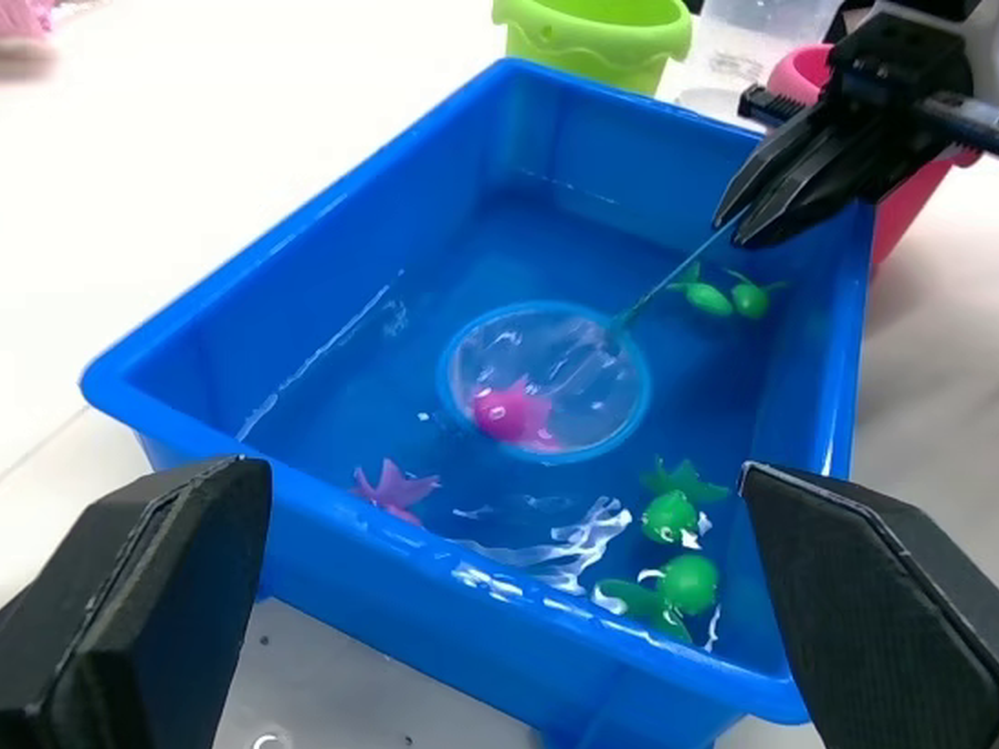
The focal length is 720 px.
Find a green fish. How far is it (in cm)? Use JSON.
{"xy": [682, 479], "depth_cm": 26.2}
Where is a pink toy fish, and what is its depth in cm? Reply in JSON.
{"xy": [512, 415], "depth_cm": 27.4}
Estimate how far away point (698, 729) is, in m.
0.17
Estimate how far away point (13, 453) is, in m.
0.26
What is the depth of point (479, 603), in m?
0.16
